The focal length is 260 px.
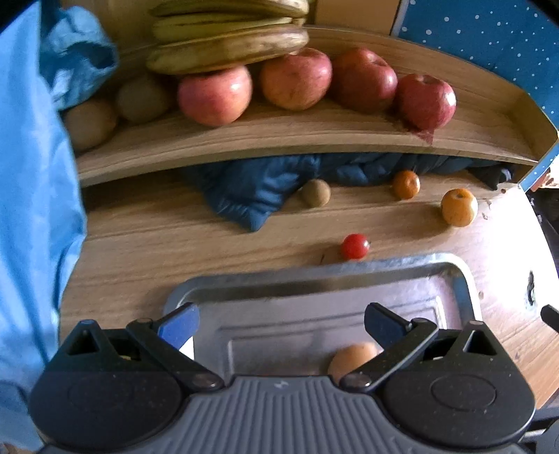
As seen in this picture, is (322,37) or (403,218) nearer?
(322,37)

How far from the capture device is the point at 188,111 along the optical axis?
177 mm

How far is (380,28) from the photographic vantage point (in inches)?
7.70

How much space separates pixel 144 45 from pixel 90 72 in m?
0.058

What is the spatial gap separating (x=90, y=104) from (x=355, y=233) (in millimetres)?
292

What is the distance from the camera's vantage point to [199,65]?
0.483 feet

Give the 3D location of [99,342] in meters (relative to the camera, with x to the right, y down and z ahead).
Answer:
(-0.062, 0.036, 0.065)

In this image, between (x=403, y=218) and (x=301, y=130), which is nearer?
(x=301, y=130)

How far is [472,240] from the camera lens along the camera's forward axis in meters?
0.253

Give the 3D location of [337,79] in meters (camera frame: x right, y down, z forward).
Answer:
(0.053, -0.147, 0.202)

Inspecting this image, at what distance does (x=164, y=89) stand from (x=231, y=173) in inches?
4.06

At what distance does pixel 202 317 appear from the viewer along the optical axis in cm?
20.2

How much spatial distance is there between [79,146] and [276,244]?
0.218 m

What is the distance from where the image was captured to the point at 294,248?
9.25 inches

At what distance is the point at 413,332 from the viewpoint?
0.252 ft

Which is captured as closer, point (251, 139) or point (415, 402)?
point (415, 402)

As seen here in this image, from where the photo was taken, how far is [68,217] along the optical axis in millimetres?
179

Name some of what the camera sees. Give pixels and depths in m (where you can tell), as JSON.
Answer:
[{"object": "light blue fabric", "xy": [31, 210]}, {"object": "yellow-orange fruit", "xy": [458, 207], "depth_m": 0.231}, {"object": "small brown fruit", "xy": [316, 192], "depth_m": 0.240}, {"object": "cherry tomato", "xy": [355, 246], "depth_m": 0.219}]
